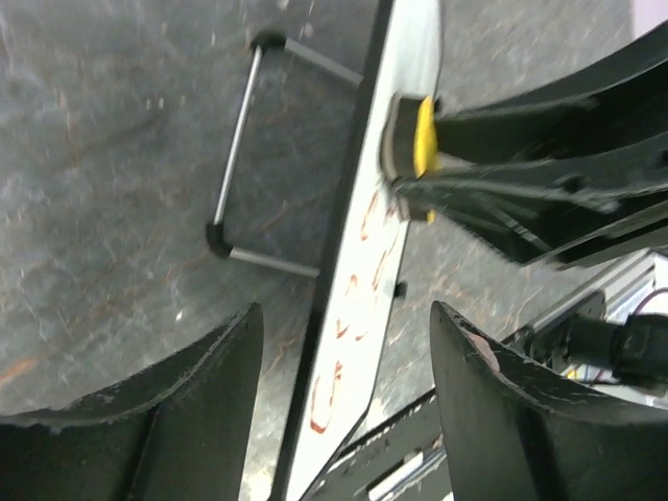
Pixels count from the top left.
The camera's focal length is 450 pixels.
Can you tell how far the point at (349, 51) is from the camera in cm?
35.2 centimetres
Can you tell how far the point at (540, 235) is from the camera in cm?
20.6 centimetres
Can you tell how far the point at (243, 334) is from the camera in cm?
12.0 centimetres
Can you tell how far the point at (302, 297) is from the camera in cm?
34.4 centimetres
Can you tell how far the point at (20, 183) is from the camera in cm?
23.8 centimetres
